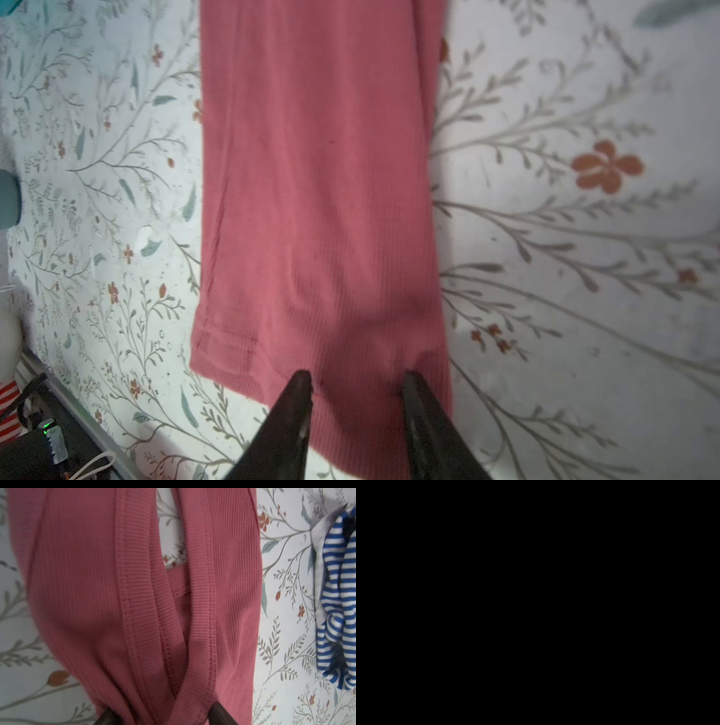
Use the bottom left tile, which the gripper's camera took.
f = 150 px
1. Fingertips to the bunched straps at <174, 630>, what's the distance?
That's about 4.7 centimeters.
